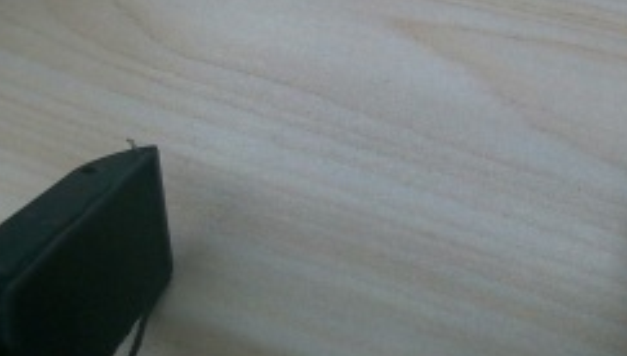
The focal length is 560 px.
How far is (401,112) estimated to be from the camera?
0.111 metres

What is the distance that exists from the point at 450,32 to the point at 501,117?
0.90 inches

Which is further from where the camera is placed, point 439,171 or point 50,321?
point 439,171

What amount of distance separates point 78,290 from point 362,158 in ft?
0.184

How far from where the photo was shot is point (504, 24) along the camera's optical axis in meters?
0.116

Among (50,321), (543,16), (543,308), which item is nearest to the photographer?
(50,321)

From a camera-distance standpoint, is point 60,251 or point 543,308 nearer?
point 60,251

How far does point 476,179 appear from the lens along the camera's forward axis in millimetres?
103

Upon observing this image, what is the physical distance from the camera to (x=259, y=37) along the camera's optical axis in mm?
122

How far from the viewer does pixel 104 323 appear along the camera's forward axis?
0.073 metres

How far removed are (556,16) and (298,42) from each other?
0.057 metres

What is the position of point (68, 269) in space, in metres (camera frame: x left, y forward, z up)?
(0.026, 0.065, -0.010)

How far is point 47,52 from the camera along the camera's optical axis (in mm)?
126

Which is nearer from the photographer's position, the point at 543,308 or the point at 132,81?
the point at 543,308

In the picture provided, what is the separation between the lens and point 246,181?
0.358 ft

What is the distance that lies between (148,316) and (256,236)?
0.022 m

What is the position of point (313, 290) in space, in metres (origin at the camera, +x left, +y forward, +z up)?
(0.000, 0.100, -0.019)

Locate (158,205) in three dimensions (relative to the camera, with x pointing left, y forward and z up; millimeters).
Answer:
(22, 84, -4)

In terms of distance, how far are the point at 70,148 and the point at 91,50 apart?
23 millimetres

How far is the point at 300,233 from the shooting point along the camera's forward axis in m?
0.104

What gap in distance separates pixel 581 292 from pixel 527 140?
0.030 m

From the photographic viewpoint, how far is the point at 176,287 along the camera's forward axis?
0.337 feet

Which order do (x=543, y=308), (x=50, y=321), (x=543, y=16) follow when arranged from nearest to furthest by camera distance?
1. (x=50, y=321)
2. (x=543, y=308)
3. (x=543, y=16)
